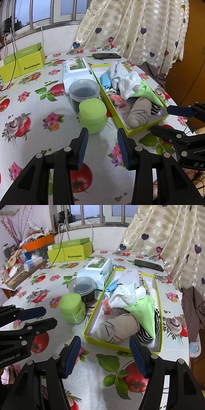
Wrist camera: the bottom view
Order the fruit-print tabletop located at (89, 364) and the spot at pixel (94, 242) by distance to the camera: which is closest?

fruit-print tabletop located at (89, 364)

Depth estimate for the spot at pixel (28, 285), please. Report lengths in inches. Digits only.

15.5

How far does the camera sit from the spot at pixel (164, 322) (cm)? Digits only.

21.8

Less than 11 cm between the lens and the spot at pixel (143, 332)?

No.

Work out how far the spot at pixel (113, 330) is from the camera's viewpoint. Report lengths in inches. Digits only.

6.5

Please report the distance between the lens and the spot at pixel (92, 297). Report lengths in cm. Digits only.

25.6

